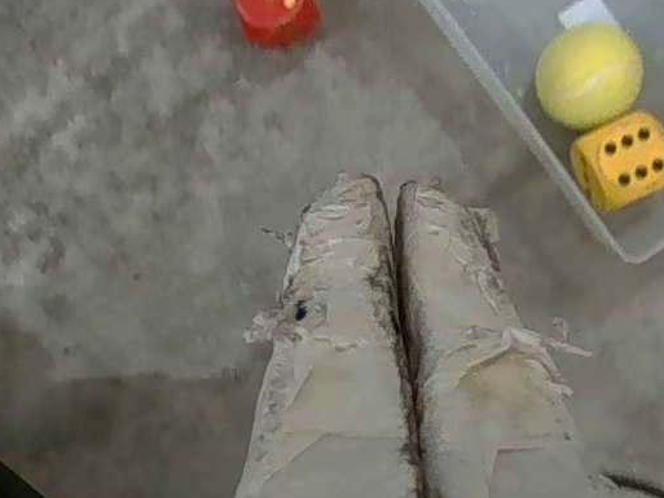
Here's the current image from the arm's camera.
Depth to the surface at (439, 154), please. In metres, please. 0.575 m
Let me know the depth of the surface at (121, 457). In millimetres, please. 587 mm
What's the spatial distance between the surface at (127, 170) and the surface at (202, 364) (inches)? 5.8 in
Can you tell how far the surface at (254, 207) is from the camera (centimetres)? 58.1 cm
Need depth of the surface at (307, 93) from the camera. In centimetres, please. 57.9 cm
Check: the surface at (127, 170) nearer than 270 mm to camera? no
